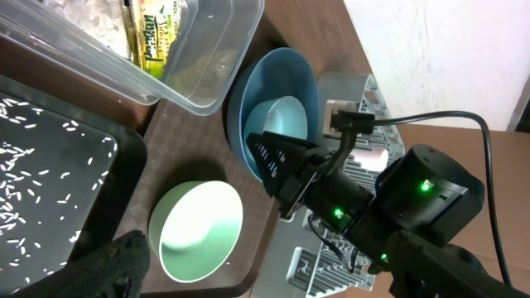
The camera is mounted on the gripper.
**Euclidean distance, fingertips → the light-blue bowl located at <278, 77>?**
35.8 centimetres

